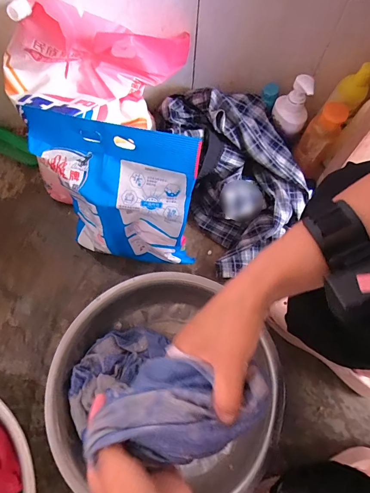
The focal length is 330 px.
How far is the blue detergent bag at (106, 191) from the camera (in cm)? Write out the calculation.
Endpoints: (28, 149), (200, 149)
Actual size ≈ 29.1 cm
Size in pixels = 200 - 28 = 172 px
Depth = focal length × actual size / size in pixels = 330 × 29.1 / 172 = 55.8 cm
